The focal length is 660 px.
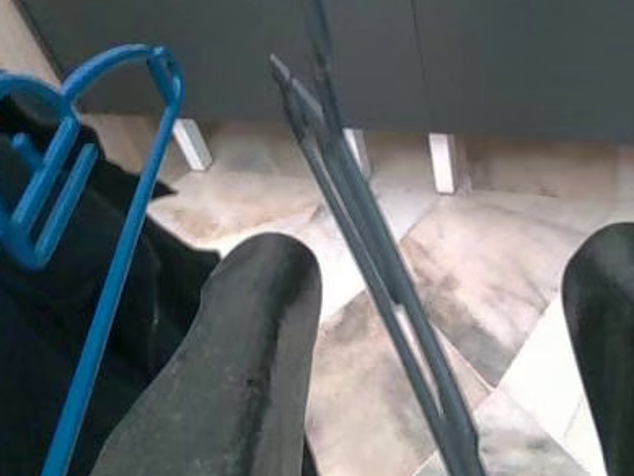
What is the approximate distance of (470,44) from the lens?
90.8 centimetres

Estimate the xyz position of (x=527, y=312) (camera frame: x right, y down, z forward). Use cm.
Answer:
(33.4, 11.9, 101.1)

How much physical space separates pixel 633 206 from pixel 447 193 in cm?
33.8

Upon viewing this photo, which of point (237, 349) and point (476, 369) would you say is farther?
point (476, 369)

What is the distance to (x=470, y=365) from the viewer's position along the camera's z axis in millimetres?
974

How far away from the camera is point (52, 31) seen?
4.060 ft

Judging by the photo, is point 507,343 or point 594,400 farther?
point 507,343

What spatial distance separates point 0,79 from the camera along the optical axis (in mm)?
271

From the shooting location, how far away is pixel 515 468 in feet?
2.790

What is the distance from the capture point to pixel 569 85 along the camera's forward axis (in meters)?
0.889

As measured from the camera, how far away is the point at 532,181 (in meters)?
1.205

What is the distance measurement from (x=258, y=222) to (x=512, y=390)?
614mm

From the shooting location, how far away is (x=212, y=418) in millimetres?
64

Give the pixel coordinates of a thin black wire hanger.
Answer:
[364,220]

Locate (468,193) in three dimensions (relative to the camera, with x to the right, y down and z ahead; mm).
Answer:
(290, -84, 1228)
